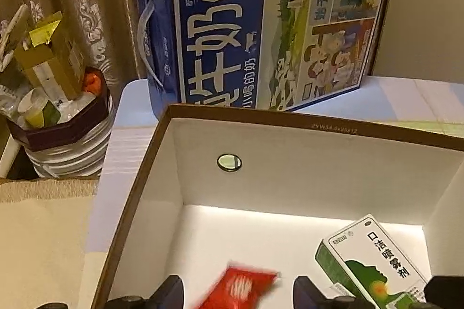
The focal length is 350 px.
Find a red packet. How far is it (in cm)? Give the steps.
Pixel: (230, 302)
Endpoints: (216, 283), (255, 307)
Size in pixels = √((255 - 216)² + (307 - 283)²) = 46 px
True size ≈ 3.3 cm
Depth = focal length × true size / size in pixels = 350 × 3.3 / 46 = 25.1 cm
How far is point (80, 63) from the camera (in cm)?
83.3
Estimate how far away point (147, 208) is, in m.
0.215
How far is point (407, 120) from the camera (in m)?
0.426
